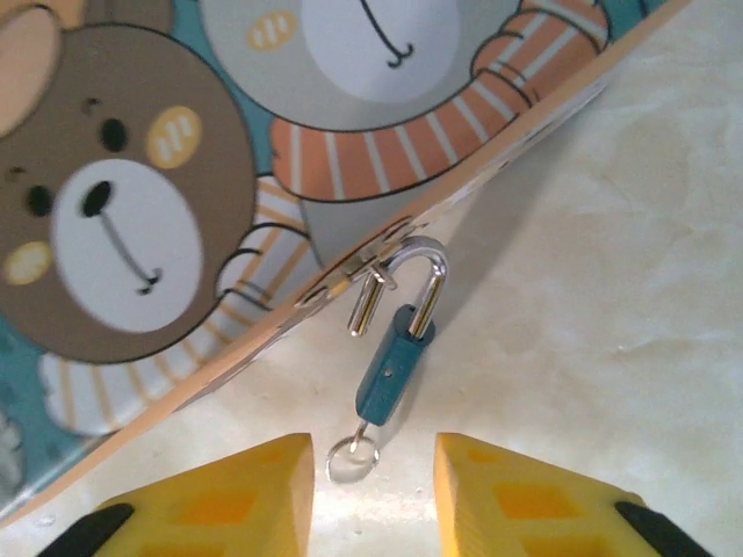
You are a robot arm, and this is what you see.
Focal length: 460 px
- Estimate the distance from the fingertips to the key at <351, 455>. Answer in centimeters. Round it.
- 5 centimetres
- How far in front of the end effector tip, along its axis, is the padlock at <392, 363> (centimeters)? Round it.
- 2 centimetres
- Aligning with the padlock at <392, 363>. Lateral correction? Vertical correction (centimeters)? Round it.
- 0 centimetres right, 1 centimetre up
